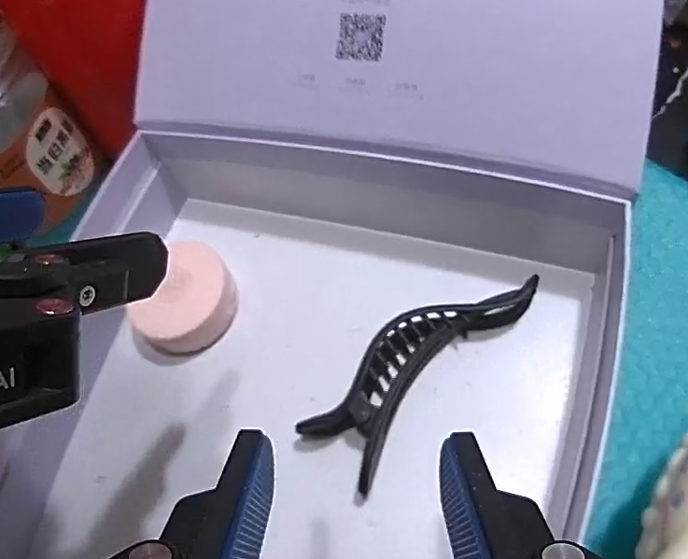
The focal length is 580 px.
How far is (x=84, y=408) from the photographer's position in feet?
0.838

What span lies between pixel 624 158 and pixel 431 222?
0.090 meters

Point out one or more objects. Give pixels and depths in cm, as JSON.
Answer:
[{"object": "black hair clip", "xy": [414, 353], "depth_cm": 22.0}]

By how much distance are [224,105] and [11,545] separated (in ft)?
0.734

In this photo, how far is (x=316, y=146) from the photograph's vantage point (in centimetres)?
22.9

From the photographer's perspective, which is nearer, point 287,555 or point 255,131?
point 287,555

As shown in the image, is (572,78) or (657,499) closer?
(657,499)

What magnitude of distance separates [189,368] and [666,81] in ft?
1.021

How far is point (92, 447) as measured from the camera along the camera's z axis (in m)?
0.245

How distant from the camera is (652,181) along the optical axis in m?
0.245

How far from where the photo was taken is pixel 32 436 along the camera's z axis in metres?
0.224

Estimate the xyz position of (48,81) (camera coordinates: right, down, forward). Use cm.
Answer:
(-16.4, -11.0, 27.4)

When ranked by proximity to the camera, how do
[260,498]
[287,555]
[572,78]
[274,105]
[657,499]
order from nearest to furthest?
[260,498], [657,499], [572,78], [287,555], [274,105]

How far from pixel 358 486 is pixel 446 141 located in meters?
0.137

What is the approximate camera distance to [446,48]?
0.653 ft

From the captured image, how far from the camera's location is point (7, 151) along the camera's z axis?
25.9 centimetres

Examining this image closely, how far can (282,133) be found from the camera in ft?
0.763

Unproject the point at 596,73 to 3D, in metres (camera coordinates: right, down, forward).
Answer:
(0.089, -0.074, 0.181)
